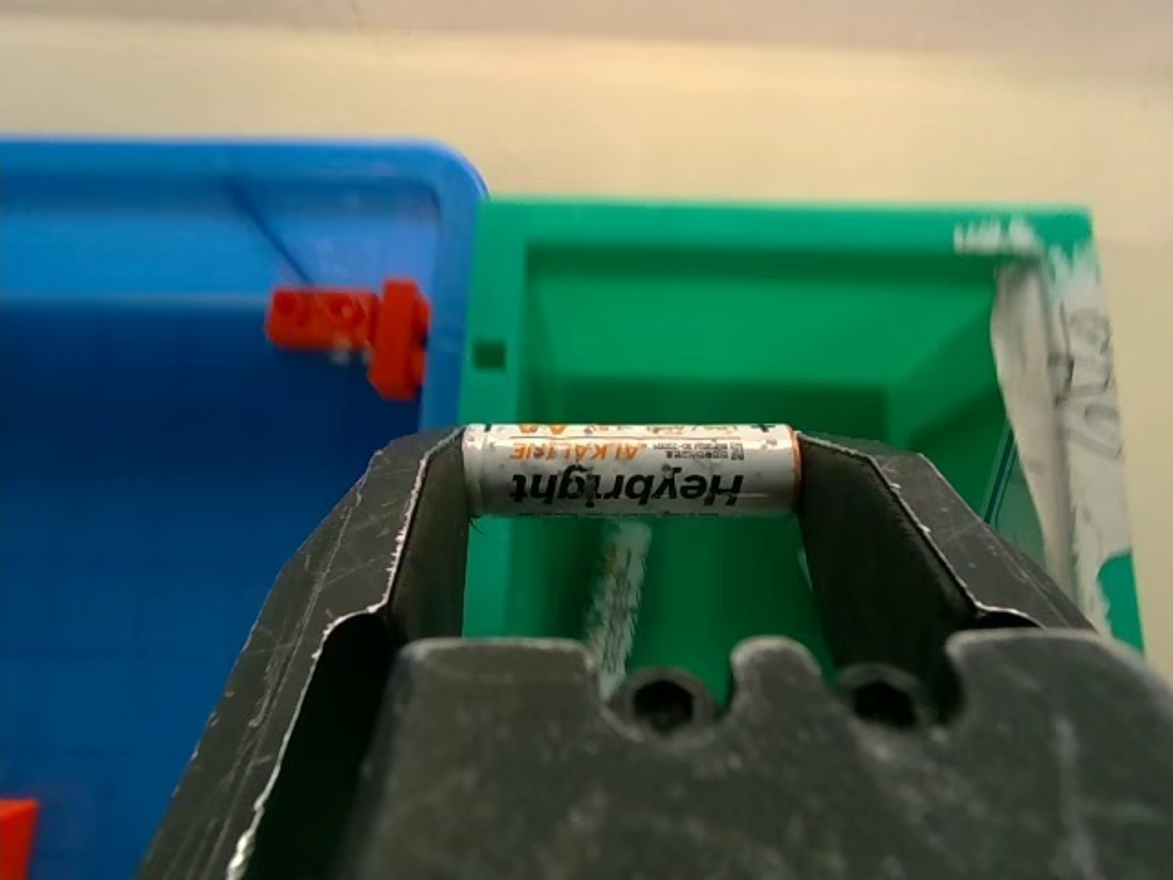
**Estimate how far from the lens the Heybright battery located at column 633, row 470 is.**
4 in

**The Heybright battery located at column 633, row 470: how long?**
2 in

